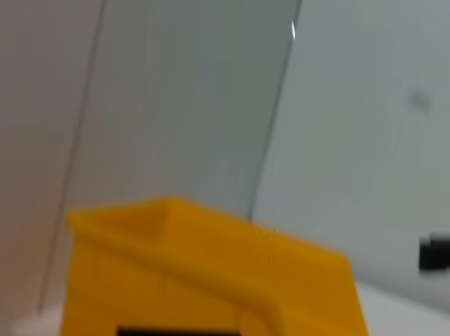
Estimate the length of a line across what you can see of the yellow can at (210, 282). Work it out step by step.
True size ≈ 22.8 cm
Edge pixels: (66, 282), (354, 282)
Size in the image = 354 − 66 = 288 px
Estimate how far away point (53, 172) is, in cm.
55.3
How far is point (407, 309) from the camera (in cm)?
79.0
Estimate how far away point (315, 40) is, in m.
0.938
